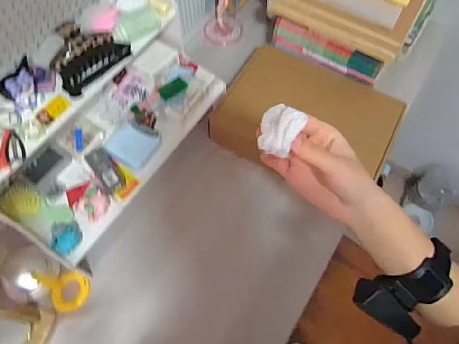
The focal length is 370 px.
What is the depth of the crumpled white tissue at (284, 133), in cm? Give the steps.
Opposite edges: (289, 106), (268, 154)
Real size ≈ 4.6 cm
Size in the image = √((289 - 268)² + (154 - 106)²) = 52 px
Depth = focal length × real size / size in the image = 370 × 4.6 / 52 = 32.7 cm
